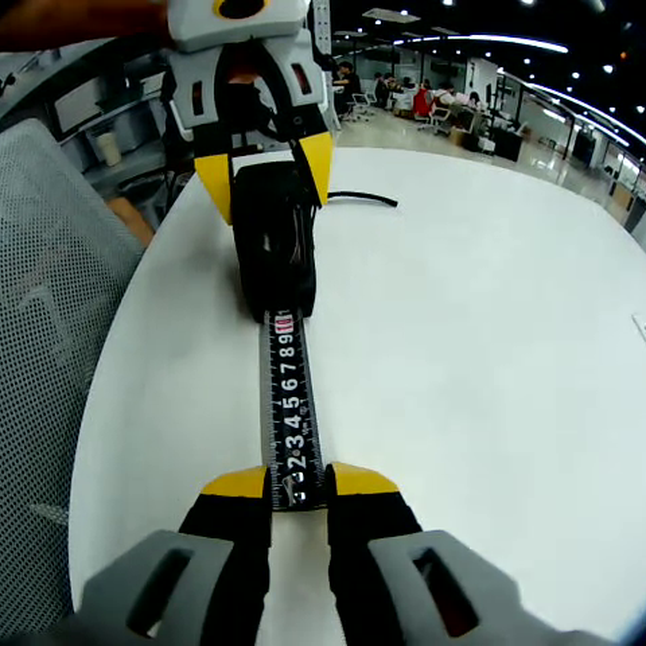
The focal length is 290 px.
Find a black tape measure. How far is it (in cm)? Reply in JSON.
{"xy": [295, 464], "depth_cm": 11.2}
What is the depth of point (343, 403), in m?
0.15
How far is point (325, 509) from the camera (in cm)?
11.1
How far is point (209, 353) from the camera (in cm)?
17.2
